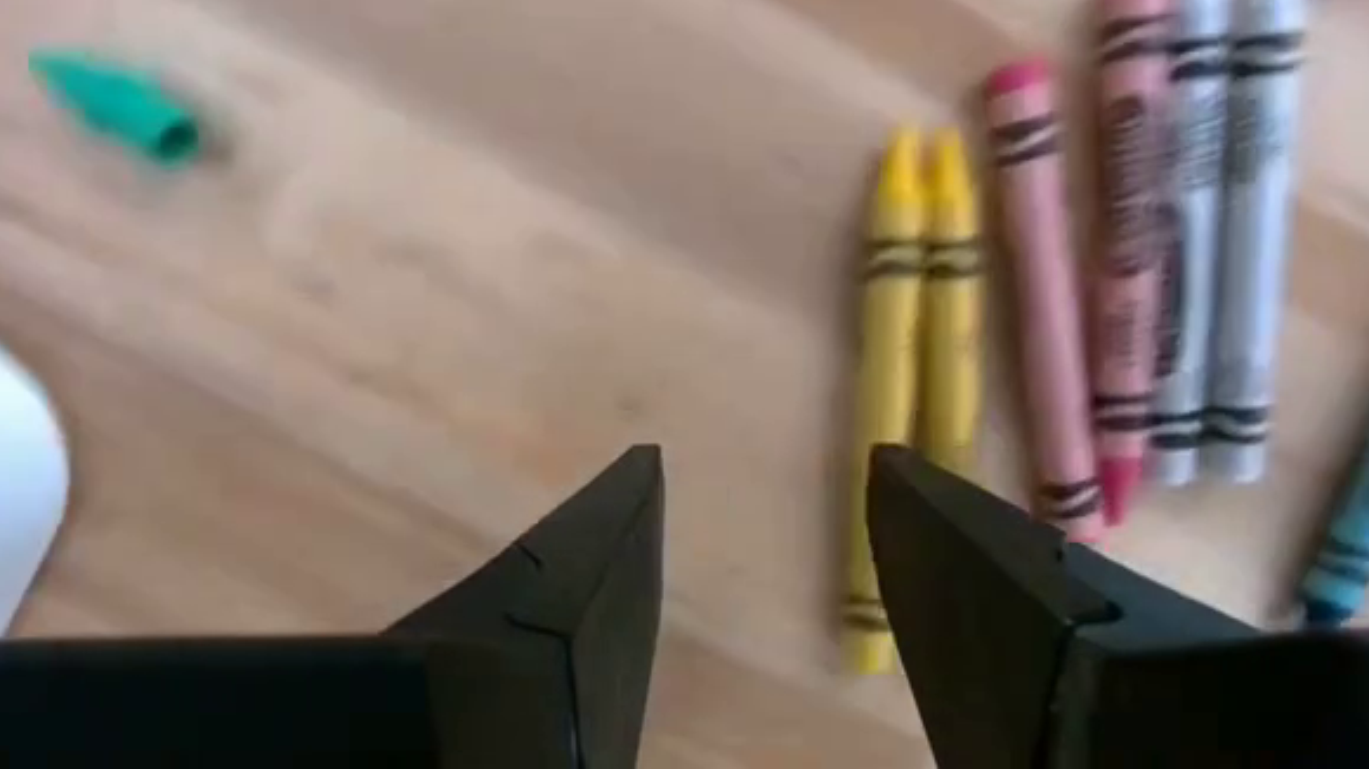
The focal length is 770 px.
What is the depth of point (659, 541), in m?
0.094
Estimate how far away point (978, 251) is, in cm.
12.6
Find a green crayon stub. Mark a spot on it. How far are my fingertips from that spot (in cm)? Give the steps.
Where the fingertips would meet: at (778, 473), depth ≈ 10.9 cm
Green crayon stub: at (119, 107), depth ≈ 11.8 cm
Forward = object depth - fingertip depth = 11.8 - 10.9 = 0.9 cm
Right of the fingertips ≈ -10.1 cm
Down from the fingertips ≈ -5.5 cm
Straight-line distance = sqrt(forward^2 + right^2 + down^2) = sqrt(0.9^2 + (-10.1)^2 + (-5.5)^2) = 11.5 cm
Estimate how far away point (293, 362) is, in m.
0.129
